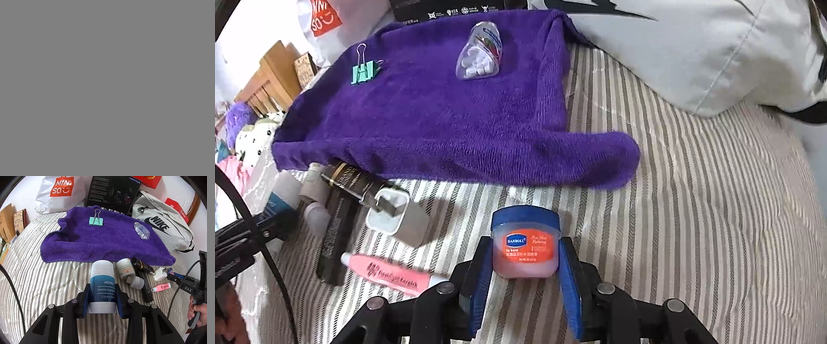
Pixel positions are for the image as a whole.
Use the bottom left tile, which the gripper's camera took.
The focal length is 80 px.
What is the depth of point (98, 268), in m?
0.11
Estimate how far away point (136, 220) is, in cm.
27.4
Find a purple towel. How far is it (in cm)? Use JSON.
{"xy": [103, 240], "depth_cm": 18.9}
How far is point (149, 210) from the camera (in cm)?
26.4
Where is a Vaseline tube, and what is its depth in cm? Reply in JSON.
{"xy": [102, 285], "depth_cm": 9.2}
